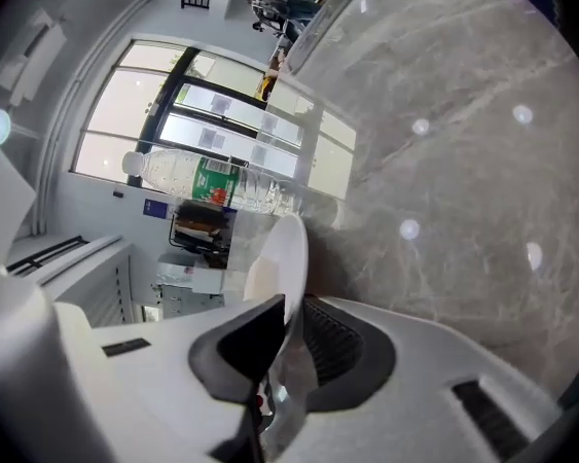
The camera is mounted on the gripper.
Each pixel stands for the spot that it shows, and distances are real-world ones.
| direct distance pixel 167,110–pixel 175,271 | 3.33 m. |
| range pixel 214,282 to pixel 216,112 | 3.61 m. |
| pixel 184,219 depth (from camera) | 2.39 m. |
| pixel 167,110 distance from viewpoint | 2.24 m. |
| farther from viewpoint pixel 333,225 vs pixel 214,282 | Pixel 214,282. |
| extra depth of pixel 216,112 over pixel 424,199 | 2.67 m. |
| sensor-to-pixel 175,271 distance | 2.43 m. |
